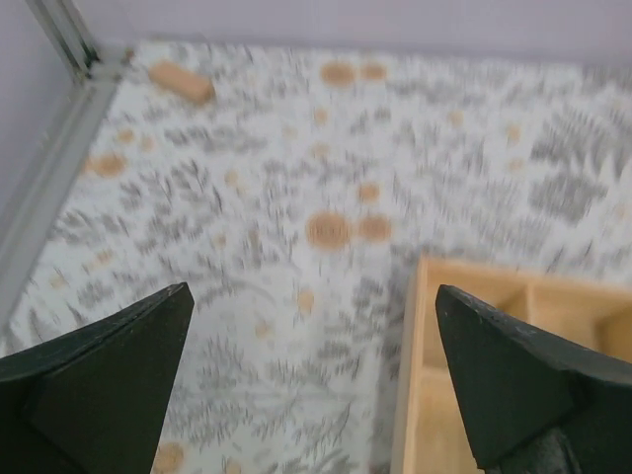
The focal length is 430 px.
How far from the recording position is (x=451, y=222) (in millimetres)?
373

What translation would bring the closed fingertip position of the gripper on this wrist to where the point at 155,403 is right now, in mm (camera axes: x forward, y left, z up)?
(-31, 43, -27)

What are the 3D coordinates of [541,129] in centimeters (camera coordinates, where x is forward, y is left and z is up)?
(42.7, -22.8, 10.8)

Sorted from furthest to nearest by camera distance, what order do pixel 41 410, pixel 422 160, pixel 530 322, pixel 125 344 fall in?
1. pixel 422 160
2. pixel 530 322
3. pixel 125 344
4. pixel 41 410

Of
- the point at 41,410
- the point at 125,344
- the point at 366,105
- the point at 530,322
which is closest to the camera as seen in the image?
the point at 41,410

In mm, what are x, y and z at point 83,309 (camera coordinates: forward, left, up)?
(337, 186, -58)

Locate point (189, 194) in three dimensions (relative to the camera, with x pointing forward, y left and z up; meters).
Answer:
(0.392, 0.117, 0.040)

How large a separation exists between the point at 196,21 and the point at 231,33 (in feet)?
0.134

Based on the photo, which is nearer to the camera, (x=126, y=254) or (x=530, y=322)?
(x=530, y=322)

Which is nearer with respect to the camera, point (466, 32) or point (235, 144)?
point (235, 144)

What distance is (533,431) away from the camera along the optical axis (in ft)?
0.271

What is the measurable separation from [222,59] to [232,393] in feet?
1.204

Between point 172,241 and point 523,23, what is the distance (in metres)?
0.421

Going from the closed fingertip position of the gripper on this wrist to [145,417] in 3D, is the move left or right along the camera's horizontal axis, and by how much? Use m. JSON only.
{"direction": "left", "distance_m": 0.043}

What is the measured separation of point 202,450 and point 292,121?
30.7cm

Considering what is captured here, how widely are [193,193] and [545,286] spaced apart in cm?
30.0

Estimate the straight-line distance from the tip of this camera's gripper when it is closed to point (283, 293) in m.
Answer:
0.196

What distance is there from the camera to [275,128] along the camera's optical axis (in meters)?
0.432

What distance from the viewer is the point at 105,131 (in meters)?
0.432

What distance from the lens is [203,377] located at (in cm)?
31.0

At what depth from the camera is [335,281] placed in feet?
1.137

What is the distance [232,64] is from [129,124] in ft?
0.438

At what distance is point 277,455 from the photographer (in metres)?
0.284

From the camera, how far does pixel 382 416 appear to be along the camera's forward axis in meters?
0.295

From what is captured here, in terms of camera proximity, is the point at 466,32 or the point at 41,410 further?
the point at 466,32

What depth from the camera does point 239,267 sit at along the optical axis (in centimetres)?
35.4

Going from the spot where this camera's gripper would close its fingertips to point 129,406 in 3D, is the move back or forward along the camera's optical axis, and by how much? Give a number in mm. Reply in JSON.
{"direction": "back", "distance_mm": 46}
